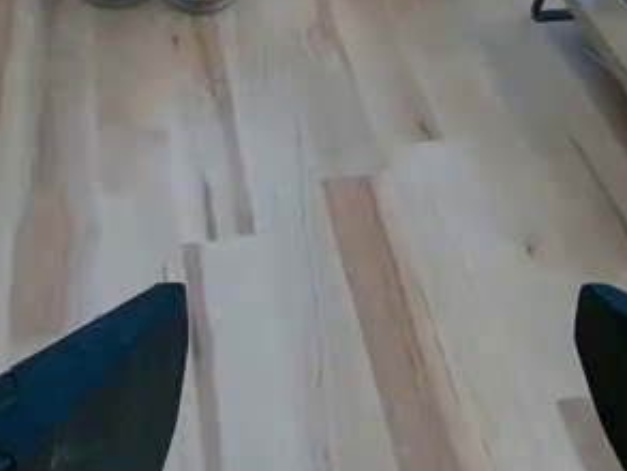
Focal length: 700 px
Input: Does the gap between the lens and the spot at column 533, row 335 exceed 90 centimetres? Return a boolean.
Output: False
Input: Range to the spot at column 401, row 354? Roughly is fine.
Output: 36 centimetres
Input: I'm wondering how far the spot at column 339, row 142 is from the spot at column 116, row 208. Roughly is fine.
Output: 14 centimetres
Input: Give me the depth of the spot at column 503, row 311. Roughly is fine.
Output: 38 centimetres
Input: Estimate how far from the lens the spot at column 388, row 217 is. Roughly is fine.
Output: 41 centimetres
